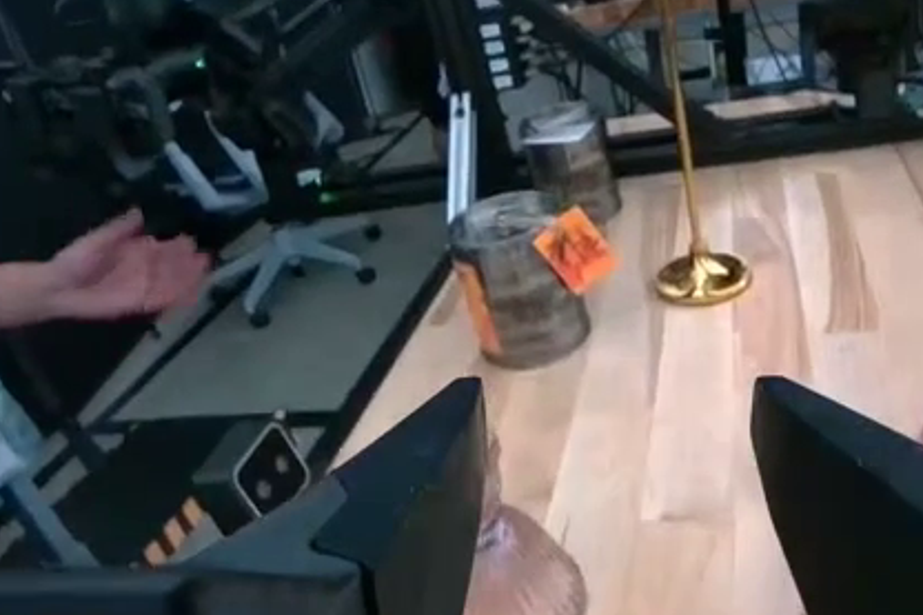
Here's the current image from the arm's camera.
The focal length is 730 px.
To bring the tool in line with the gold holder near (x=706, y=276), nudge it right.
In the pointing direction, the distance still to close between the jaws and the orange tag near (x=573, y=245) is 0.324 m.
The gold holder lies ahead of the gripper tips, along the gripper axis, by 0.374 m.
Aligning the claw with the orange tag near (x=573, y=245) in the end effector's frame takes 0.007 m left and 0.071 m down.
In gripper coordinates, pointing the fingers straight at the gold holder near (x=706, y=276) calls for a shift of 0.085 m right and 0.108 m down.
